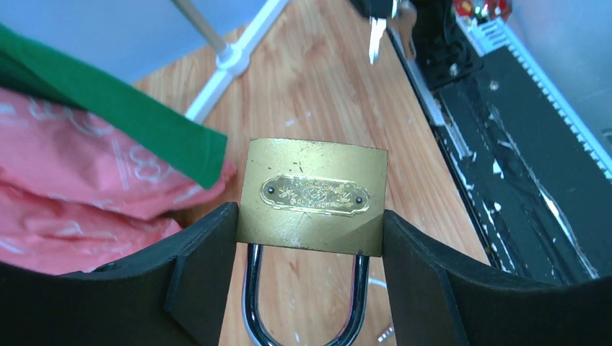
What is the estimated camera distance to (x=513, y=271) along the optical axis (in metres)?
0.287

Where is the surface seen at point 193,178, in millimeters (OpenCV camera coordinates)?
(-123, 2, 324)

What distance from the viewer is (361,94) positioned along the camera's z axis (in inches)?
17.43

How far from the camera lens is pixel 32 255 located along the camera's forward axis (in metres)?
0.299

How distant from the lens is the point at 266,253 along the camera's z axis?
39.4 centimetres

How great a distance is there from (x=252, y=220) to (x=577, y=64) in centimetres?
41.0

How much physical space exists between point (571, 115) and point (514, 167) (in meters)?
0.081

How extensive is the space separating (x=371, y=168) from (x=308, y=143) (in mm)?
31

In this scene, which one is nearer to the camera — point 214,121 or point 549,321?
point 549,321

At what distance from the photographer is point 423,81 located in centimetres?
41.2

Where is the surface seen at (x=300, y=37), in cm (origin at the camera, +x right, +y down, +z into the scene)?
(-1.9, -24.4, 54.6)

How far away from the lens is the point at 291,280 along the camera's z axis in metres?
0.366

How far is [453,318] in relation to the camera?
70mm

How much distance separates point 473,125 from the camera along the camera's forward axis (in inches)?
14.18

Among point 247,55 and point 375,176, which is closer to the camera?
point 375,176

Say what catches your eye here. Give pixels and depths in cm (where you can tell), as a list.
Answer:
- padlock (314,194): 13.7 cm
- key (374,40)

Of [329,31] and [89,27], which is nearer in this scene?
[329,31]

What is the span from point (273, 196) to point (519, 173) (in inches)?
11.58
